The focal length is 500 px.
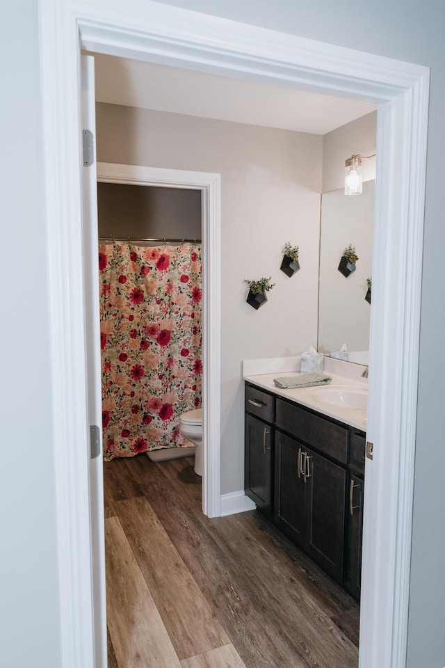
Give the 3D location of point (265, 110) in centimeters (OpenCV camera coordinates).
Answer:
(24, -126, 283)

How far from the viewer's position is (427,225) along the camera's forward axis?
1533 mm

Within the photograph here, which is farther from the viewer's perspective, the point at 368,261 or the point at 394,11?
the point at 368,261

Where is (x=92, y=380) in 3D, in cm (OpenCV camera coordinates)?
(-32, 12, 124)

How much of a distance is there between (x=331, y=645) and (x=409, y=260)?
1.63m

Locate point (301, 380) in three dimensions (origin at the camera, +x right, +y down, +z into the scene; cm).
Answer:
(48, 28, 302)

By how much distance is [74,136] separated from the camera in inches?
42.9

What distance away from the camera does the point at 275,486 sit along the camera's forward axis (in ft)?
9.73

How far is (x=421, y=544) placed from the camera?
1640mm

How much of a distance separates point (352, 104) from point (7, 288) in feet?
7.49

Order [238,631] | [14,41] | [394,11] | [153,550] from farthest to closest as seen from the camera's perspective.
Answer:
[153,550]
[238,631]
[394,11]
[14,41]

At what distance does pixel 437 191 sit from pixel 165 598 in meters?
2.12

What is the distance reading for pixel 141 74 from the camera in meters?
2.34

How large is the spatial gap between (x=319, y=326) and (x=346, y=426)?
4.13ft

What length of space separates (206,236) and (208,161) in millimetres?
451

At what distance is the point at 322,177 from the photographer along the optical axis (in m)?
3.35

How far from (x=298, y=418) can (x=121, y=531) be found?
4.24 ft

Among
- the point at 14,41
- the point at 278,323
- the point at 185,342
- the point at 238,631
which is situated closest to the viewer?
the point at 14,41

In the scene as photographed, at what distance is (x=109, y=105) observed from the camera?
2758mm

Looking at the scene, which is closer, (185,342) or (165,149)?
(165,149)

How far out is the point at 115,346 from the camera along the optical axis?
424cm

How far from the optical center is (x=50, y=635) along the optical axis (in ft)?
3.85

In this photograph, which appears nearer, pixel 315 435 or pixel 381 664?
pixel 381 664
